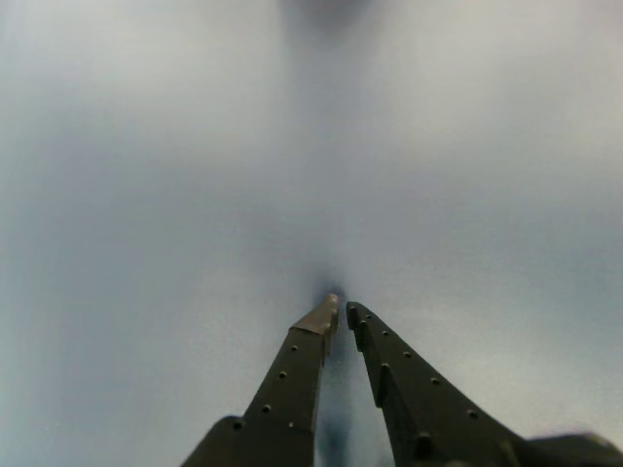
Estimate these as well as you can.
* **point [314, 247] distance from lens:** 5.1 inches
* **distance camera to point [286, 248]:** 5.2 inches
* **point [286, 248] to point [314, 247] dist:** 0.6 inches
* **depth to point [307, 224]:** 5.2 inches
